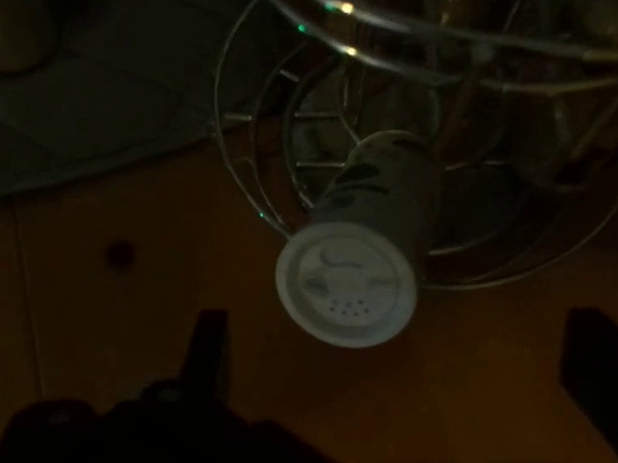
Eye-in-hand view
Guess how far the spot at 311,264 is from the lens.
18.1 cm
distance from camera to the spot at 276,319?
26.2 cm
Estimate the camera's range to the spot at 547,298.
26.8 cm
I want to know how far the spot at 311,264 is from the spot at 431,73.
6.5 cm
